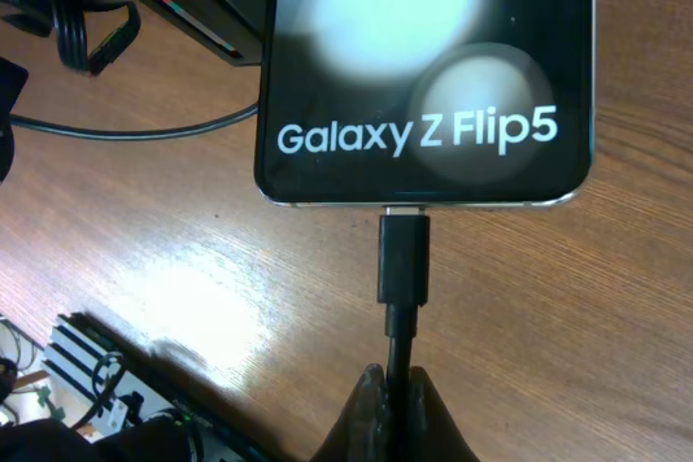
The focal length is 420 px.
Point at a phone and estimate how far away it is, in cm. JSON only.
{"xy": [428, 92], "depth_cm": 8.7}
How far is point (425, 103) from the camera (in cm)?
8.7
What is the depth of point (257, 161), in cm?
9.7
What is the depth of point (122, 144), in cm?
44.8
